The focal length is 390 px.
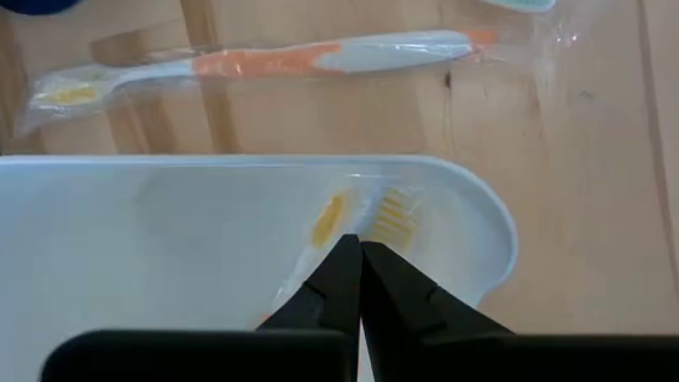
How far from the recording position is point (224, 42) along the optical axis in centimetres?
15.7

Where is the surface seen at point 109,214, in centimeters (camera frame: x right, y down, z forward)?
(-9.8, 1.0, 16.3)

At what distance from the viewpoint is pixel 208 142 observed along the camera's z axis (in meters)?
0.163

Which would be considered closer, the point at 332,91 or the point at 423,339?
the point at 423,339

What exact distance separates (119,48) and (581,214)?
203 millimetres

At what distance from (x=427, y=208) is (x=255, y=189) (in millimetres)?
71

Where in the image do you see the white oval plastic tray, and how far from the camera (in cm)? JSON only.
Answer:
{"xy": [178, 243], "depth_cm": 16.7}

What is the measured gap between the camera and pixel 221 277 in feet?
0.557

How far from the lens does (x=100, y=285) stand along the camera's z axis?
170mm

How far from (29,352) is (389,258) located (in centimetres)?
18.4

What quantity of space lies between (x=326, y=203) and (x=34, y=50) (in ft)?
0.464

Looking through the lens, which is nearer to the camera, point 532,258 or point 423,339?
point 423,339

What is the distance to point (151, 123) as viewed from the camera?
163 millimetres

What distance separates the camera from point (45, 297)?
6.63 inches

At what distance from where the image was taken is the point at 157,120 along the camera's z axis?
162 mm

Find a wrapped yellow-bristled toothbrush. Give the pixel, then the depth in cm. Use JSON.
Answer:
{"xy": [335, 216], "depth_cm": 16.4}

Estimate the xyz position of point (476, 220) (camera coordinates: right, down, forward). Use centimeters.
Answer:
(5.6, 1.2, 16.4)

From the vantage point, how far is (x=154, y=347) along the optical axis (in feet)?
0.111
